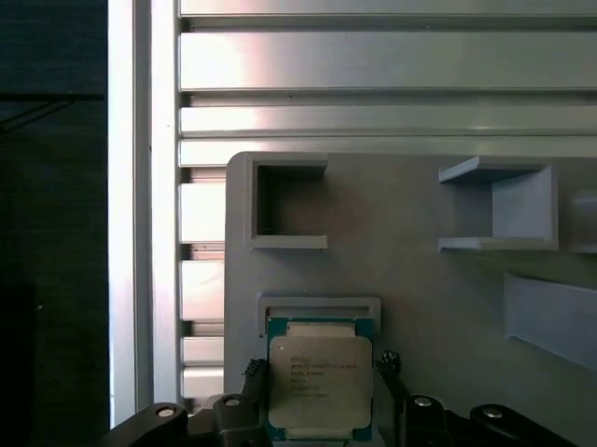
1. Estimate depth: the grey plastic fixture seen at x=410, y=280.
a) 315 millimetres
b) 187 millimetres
b
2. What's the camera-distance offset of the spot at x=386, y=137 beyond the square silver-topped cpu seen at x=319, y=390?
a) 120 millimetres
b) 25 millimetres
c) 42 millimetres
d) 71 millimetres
c
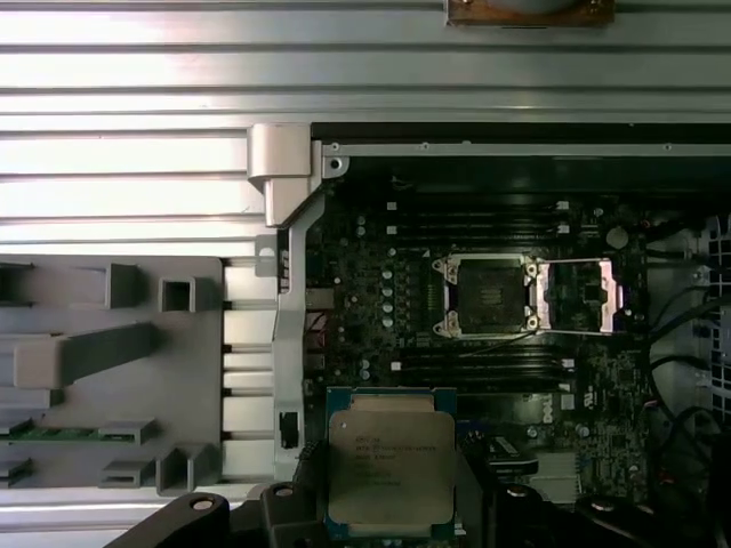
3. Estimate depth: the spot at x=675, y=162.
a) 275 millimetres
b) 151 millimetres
a
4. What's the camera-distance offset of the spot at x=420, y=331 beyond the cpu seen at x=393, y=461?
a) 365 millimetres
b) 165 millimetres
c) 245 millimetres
c
